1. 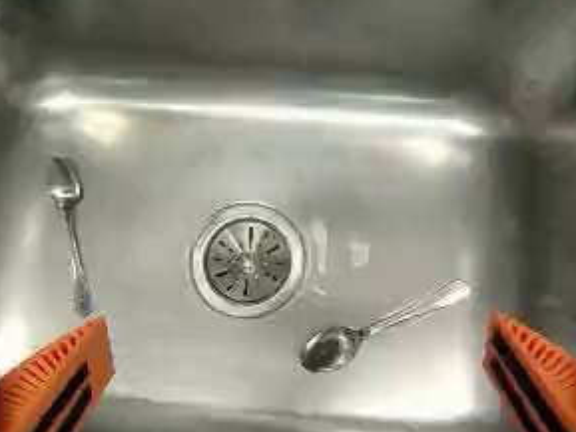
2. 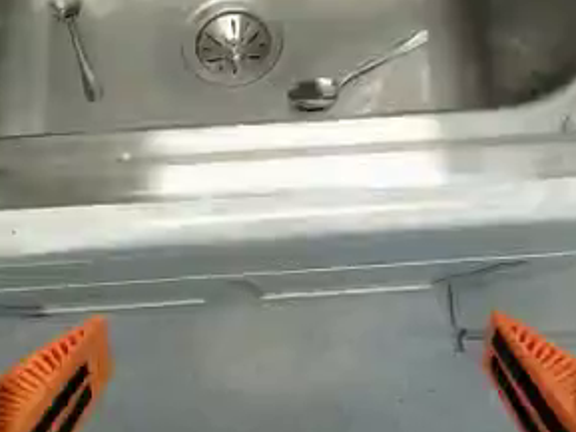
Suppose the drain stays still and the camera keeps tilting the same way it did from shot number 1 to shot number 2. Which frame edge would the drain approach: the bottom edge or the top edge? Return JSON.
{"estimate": "the top edge"}
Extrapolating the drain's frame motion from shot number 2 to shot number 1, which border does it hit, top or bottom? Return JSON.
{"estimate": "bottom"}
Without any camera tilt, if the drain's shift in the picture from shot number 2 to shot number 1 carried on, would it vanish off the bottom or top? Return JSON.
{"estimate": "bottom"}
